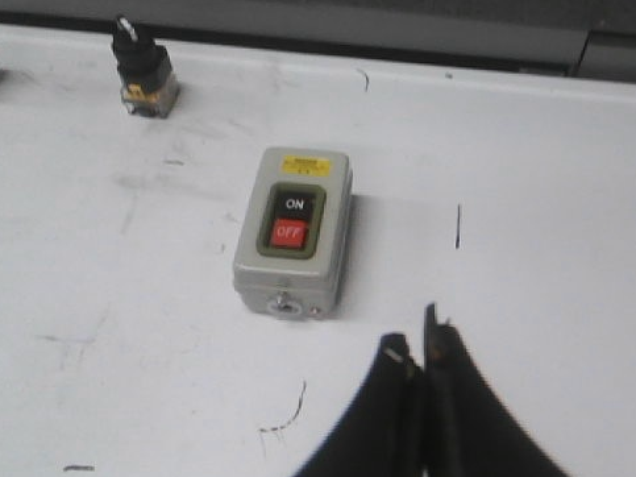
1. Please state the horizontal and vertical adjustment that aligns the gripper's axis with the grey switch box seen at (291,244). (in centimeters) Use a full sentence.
To line the gripper up with the grey switch box seen at (291,244) in its own frame, it should move 7.1 centimeters to the left and 7.8 centimeters down.
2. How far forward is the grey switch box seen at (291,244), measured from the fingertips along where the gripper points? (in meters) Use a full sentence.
Only counting the approach direction, the grey switch box seen at (291,244) is forward of the fingertip plane by 0.233 meters.
